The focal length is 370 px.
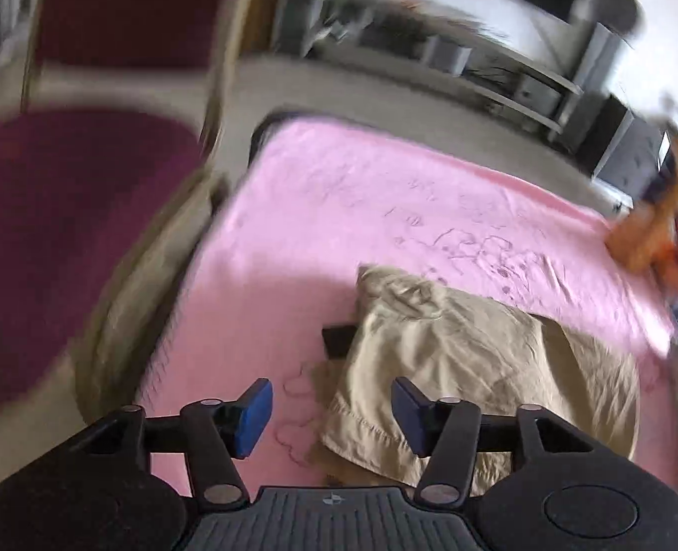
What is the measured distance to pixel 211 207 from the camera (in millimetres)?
358

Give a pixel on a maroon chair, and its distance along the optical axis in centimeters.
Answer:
(31,244), 20.4 centimeters

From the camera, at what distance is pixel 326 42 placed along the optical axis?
185.5 centimetres

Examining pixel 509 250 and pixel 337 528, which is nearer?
pixel 337 528

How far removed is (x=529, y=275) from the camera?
0.391 metres

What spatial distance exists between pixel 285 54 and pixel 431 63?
859mm

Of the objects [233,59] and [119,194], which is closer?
[119,194]

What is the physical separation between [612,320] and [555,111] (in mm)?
2116

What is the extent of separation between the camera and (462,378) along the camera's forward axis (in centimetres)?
21.9

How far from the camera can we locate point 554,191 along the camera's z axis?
1589mm

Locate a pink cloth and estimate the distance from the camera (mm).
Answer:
[380, 194], 419 mm

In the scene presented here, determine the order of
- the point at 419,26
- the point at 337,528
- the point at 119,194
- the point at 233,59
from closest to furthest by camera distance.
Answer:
1. the point at 337,528
2. the point at 119,194
3. the point at 233,59
4. the point at 419,26

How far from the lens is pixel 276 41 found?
73.61 inches

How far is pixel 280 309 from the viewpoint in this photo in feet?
0.916

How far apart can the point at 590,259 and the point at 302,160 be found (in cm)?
43.6

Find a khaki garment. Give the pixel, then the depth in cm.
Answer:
[475,370], 22.4 cm

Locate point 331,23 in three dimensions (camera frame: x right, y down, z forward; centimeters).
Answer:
(-3.6, -150.3, 182.5)

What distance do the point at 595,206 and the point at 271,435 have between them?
2096 mm

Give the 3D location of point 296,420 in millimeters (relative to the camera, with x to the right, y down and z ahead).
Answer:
(-27, 93, 222)

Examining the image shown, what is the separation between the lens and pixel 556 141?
79.19 inches
